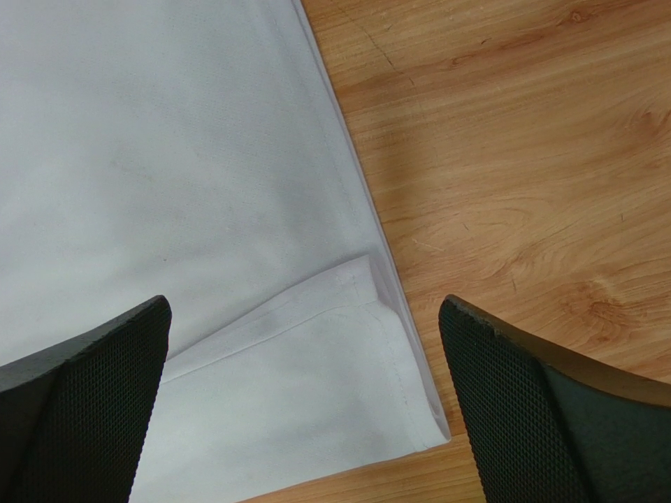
In this image, the depth of the cloth at column 110, row 154 is roughly 22.6 centimeters.
I need to move sideways to line up with the cloth at column 110, row 154, and the move is 10.0 centimeters to the left.
